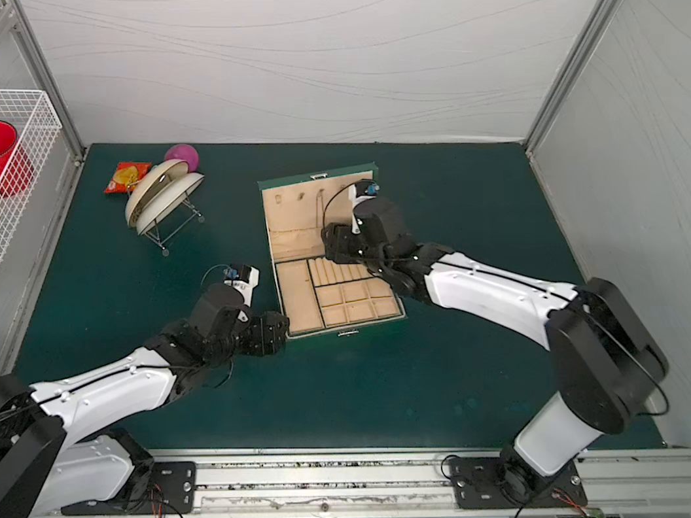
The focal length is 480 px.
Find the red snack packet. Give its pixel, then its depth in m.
(126, 175), 1.148 m
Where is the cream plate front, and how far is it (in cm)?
(184, 188), 91.7 cm
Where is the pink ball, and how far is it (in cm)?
(185, 152), 114.5 cm
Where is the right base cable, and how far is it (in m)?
(448, 474), 0.768 m
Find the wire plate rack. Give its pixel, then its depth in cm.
(187, 210), 107.8 cm
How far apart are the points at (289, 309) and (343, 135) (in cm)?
52.5
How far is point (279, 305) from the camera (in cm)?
89.2
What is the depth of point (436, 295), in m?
0.64
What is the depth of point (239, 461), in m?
0.79
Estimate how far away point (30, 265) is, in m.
1.06
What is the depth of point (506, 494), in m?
0.73
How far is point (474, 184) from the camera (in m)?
1.19
